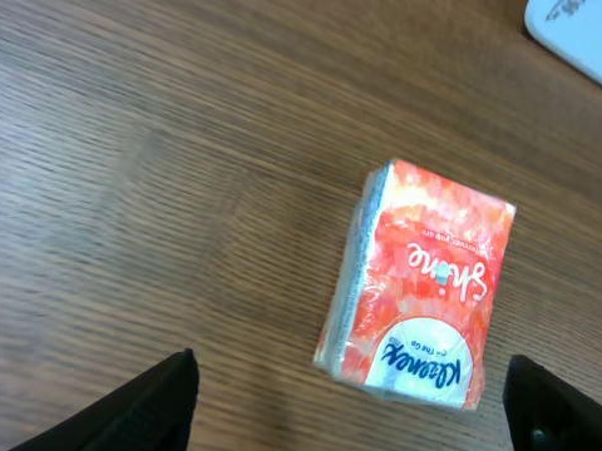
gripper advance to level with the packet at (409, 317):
0.034 m
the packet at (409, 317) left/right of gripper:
Right
